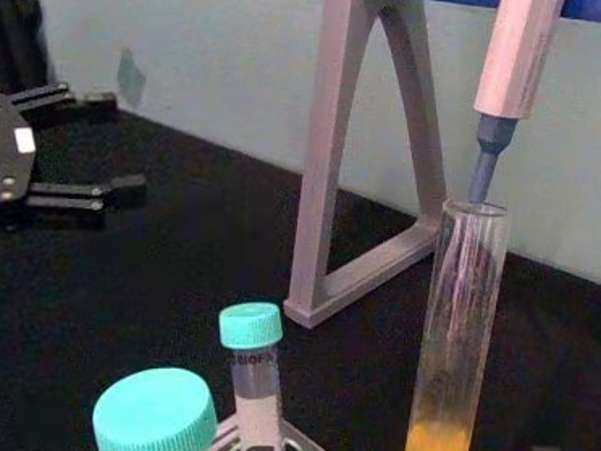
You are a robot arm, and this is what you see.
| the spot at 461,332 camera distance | 0.16 m |
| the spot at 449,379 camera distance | 0.17 m |
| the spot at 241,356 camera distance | 0.22 m |
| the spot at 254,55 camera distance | 0.65 m |
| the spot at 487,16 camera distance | 0.45 m |
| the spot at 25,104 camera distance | 0.40 m |
